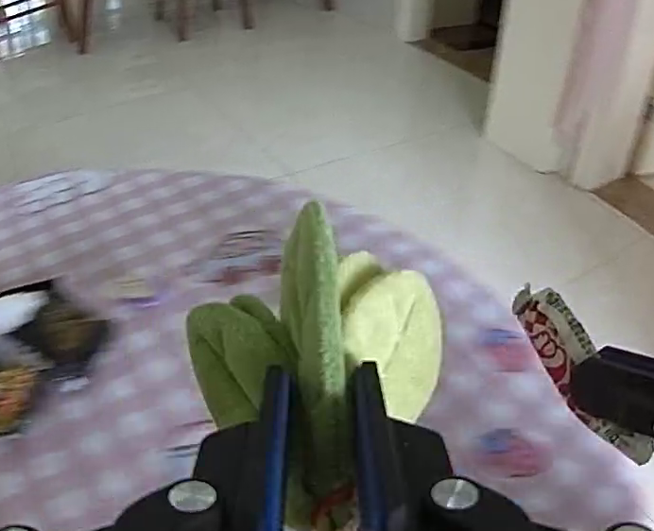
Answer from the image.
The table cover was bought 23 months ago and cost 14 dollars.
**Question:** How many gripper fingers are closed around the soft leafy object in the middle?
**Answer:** Two fingers

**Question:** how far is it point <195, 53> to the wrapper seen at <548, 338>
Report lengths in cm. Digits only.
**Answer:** 260.1

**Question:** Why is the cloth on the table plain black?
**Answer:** The cloth isn't plain black; it has a pale purple and white checked pattern.

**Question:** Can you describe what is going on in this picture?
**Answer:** A black gripper is holding a soft object with green leaf shapes over a table with a pale purple checked cover. Packets lie at the left, and another dark gripper-like part touches a red and white printed packet at the right. Behind the table is a shiny pale tiled floor with wooden furniture legs and doorways.

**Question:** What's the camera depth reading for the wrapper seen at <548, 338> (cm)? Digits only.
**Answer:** 18.7

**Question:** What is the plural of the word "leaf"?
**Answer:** The plural of "leaf" is "leaves".

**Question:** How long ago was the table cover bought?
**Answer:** 23 months ago

